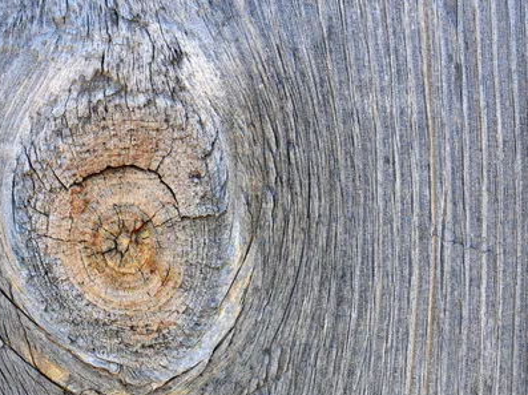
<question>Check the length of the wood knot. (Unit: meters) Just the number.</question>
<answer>0.054</answer>
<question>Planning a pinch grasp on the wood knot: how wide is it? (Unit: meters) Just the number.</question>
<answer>0.038</answer>
